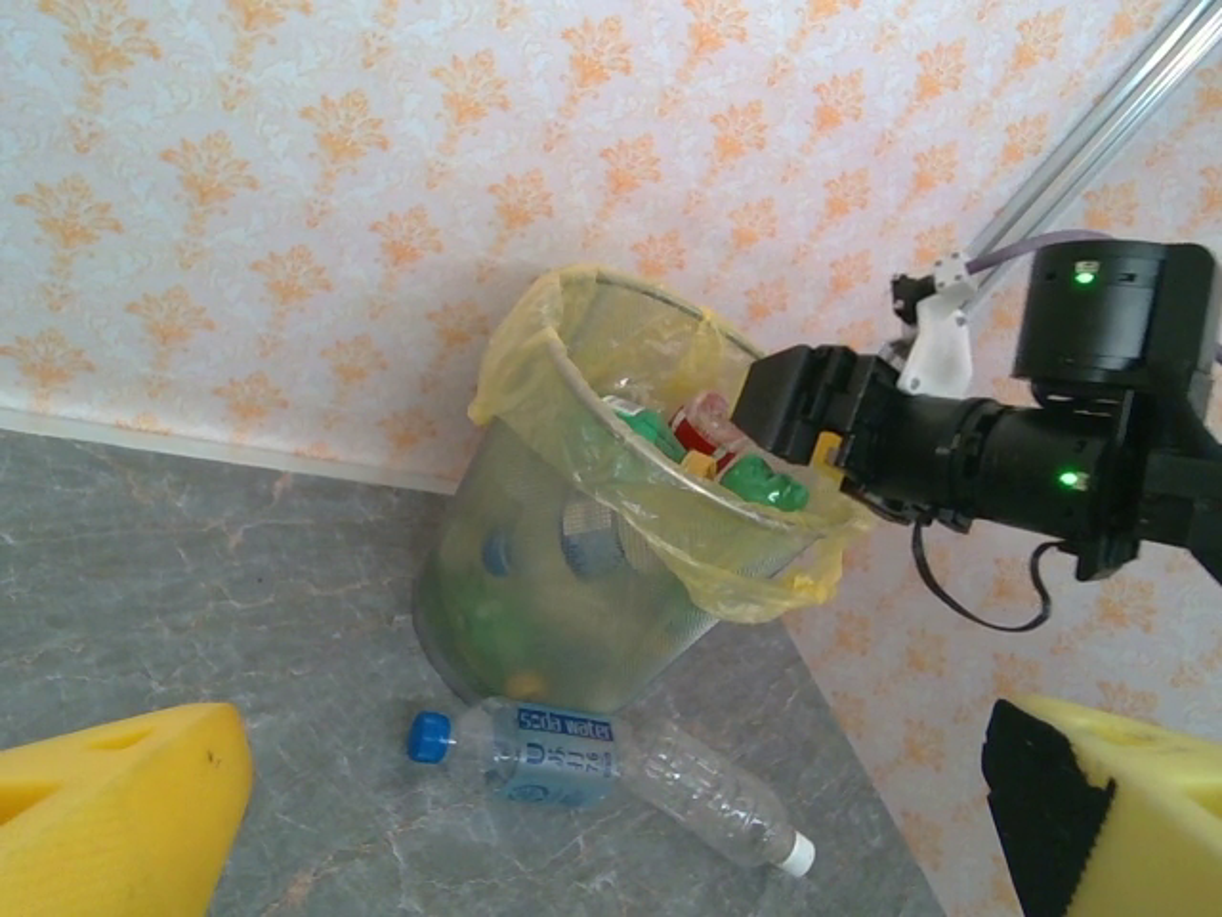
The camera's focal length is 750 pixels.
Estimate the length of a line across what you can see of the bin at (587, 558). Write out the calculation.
Actual size ≈ 26.5 cm
Edges: (472, 465), (838, 573)
Size in the image = √((838 − 472)² + (573 − 465)²) = 382 px
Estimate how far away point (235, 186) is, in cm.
52.2
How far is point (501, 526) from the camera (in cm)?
51.0
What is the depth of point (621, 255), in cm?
66.9
